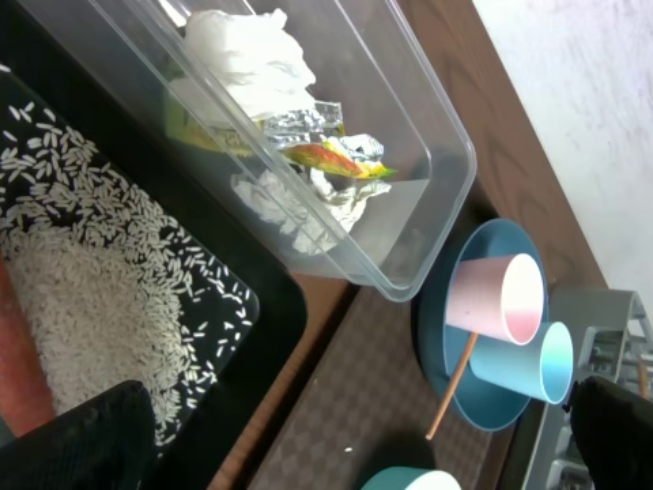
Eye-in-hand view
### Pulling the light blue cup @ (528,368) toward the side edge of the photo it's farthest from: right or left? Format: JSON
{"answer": "left"}

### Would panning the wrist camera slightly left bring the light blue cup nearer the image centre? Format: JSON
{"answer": "no"}

